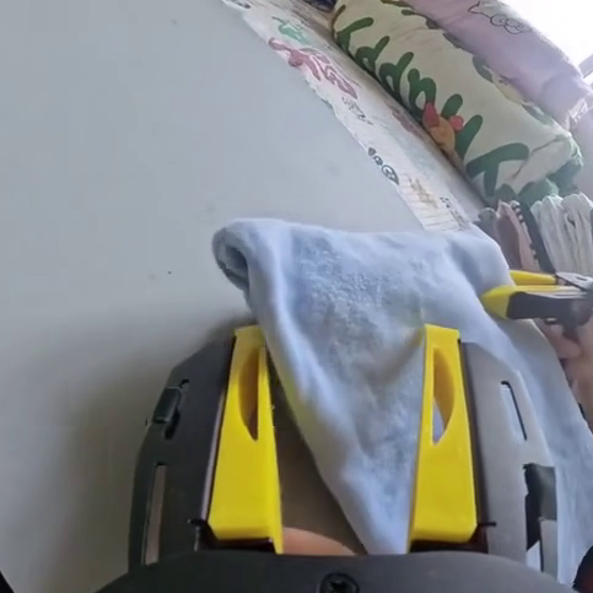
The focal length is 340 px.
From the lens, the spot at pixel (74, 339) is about 13.8 cm away.
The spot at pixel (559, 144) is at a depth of 73.4 cm.
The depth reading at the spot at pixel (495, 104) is 79.6 cm.
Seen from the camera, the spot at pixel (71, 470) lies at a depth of 10.9 cm.
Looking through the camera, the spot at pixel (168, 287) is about 18.0 cm away.
